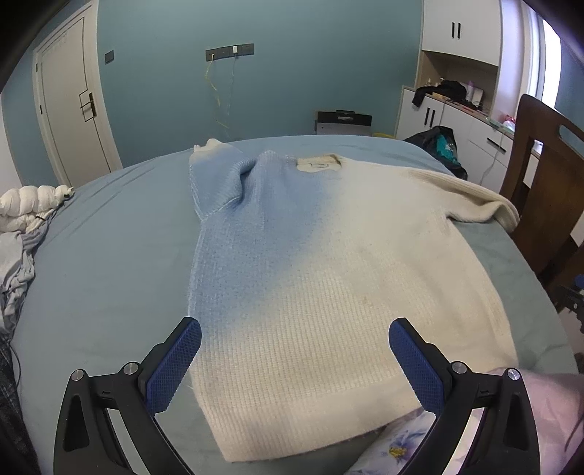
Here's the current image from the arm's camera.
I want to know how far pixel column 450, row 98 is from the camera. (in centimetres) 108.5 centimetres from the camera.
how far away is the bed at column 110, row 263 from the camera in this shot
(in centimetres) Roughly 39.2 centimetres.
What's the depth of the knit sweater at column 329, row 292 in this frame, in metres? Around 0.343 metres.
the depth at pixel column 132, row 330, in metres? Pixel column 132, row 330 sits about 0.293 metres away.
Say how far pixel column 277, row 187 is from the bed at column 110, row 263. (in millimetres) They're about 445 millimetres apart.
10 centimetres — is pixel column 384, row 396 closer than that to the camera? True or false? False.
